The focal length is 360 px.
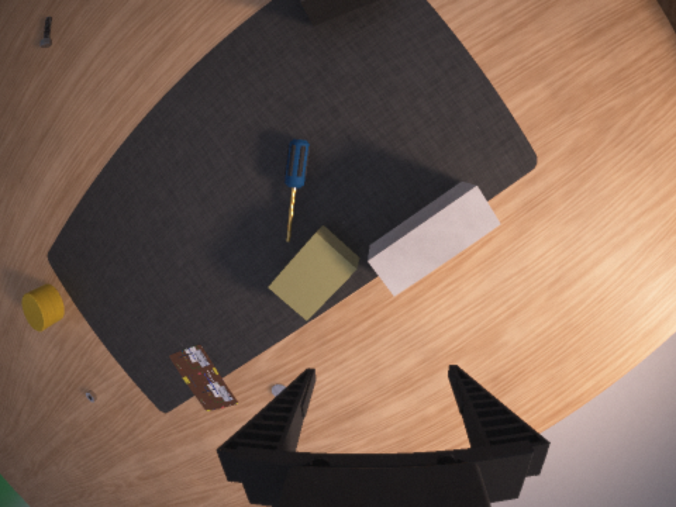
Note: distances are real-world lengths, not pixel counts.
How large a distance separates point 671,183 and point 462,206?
0.890 ft

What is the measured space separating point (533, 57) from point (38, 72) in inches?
22.95

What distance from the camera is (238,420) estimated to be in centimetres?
39.5

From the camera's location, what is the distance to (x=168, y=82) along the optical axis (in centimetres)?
30.0

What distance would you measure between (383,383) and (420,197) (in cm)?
19.6

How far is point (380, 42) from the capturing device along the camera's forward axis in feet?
0.885

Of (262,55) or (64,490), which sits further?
(64,490)

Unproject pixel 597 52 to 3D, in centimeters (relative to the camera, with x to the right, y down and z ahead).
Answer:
(24.8, -19.8, 24.0)

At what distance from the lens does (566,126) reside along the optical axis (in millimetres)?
266

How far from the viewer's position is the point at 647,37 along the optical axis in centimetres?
22.2

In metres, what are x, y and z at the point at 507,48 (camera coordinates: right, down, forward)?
(0.148, -0.185, 0.256)

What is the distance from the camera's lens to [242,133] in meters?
0.305

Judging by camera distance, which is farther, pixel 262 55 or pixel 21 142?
pixel 21 142

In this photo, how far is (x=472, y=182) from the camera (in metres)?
0.292

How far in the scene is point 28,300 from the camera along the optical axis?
348mm

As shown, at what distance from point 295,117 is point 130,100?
0.618 ft

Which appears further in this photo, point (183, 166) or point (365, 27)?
point (183, 166)
